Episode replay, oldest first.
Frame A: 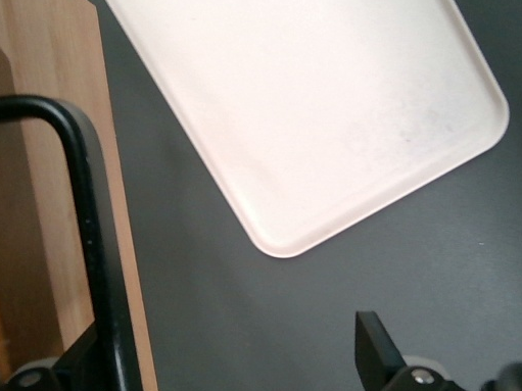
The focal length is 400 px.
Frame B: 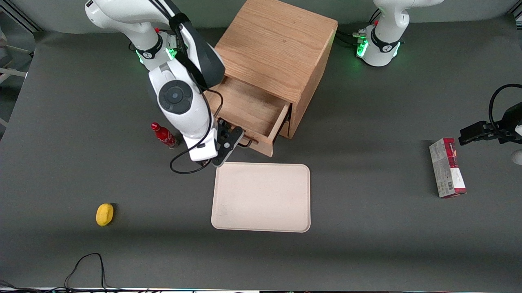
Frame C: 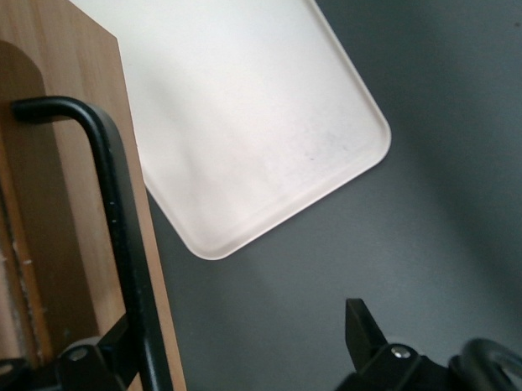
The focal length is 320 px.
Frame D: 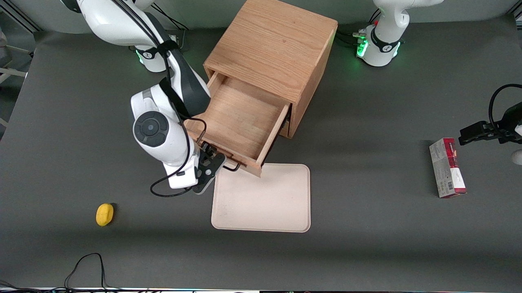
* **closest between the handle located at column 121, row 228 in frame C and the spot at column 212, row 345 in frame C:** The handle located at column 121, row 228 in frame C
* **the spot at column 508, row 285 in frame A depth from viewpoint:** 0.398 metres
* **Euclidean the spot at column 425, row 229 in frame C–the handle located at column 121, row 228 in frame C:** 0.363 metres
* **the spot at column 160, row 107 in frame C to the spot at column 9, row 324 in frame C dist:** 0.309 metres
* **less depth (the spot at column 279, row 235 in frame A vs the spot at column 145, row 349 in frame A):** The spot at column 145, row 349 in frame A
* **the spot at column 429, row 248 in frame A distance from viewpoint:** 0.396 metres
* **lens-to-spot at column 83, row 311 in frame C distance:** 0.138 metres
